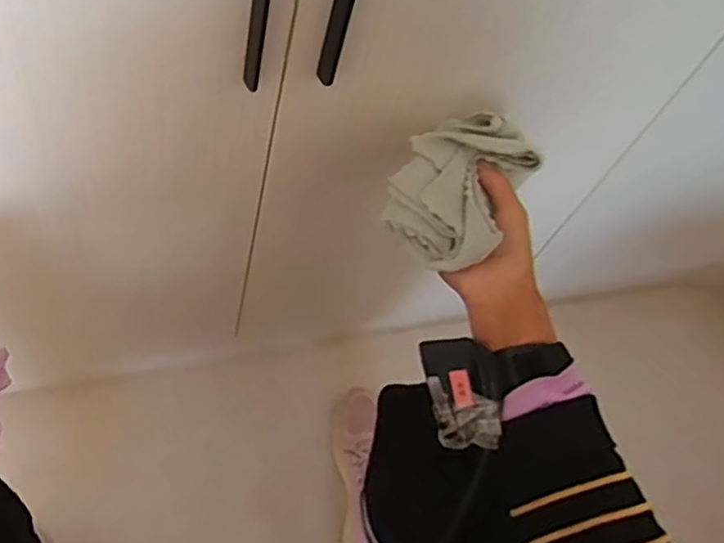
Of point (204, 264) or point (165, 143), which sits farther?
point (204, 264)

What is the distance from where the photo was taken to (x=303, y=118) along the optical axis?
534mm

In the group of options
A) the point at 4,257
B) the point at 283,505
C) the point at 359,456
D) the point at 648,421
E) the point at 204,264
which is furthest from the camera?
the point at 648,421

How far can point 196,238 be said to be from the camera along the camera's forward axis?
65.9 cm

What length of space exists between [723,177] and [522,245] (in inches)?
28.52

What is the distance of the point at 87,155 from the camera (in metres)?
0.481

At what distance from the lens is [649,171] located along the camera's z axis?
117.5 cm

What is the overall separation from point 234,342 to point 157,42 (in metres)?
0.624

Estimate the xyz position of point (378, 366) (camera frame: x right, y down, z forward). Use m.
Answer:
(0.013, 0.147, 1.089)

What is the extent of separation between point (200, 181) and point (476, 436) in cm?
30.4

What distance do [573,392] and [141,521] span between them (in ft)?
2.455

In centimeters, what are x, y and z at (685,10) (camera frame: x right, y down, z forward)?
(37.6, -31.9, 81.7)

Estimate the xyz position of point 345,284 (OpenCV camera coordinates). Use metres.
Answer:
(-0.035, 0.017, 1.021)

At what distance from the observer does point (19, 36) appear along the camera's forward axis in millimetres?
363

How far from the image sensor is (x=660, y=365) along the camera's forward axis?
142.7 cm

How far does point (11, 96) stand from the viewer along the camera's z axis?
1.315ft

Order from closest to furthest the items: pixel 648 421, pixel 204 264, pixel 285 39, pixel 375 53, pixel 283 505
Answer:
pixel 285 39 < pixel 375 53 < pixel 204 264 < pixel 283 505 < pixel 648 421

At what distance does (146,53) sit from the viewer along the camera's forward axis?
0.419m

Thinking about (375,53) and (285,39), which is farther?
(375,53)

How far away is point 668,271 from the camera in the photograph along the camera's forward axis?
4.383 feet

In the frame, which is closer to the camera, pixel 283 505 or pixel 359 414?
pixel 359 414

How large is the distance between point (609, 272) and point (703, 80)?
1.691 ft

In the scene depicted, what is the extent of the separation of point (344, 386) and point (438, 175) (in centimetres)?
61.9
